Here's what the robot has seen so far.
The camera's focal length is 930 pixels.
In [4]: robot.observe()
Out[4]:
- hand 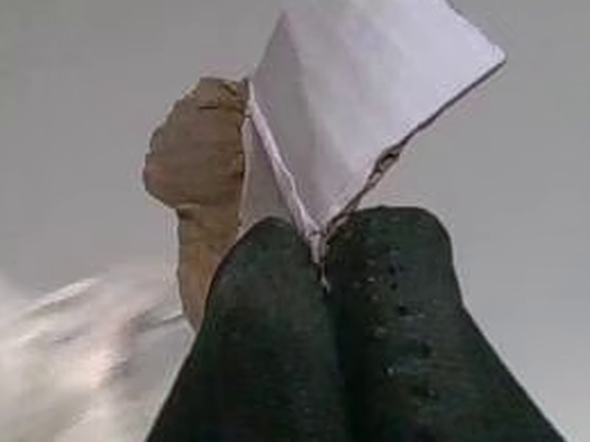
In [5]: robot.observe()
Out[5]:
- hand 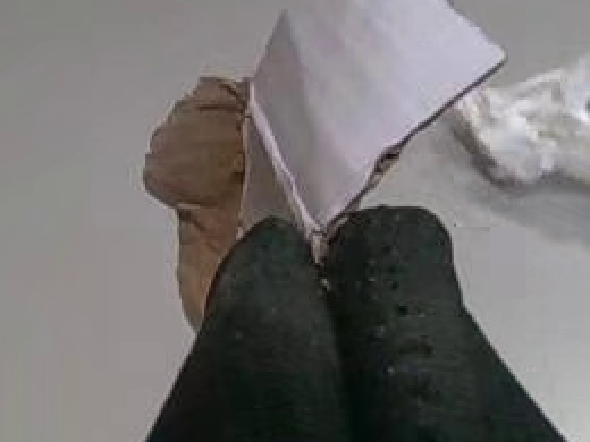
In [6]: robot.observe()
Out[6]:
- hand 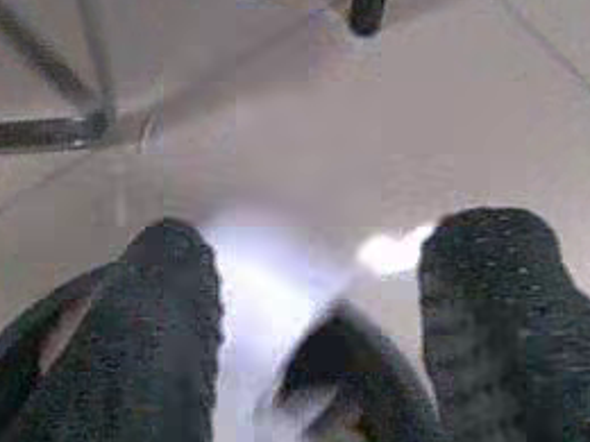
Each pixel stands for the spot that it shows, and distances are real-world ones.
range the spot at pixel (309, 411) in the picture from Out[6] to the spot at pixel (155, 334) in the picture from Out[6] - 44.6 cm
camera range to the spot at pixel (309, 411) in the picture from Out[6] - 51.4 cm
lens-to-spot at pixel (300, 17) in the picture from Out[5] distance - 12.3 cm
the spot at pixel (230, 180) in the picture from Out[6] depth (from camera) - 74.9 cm
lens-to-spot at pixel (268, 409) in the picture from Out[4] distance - 6.5 cm
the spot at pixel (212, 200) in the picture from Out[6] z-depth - 74.0 cm
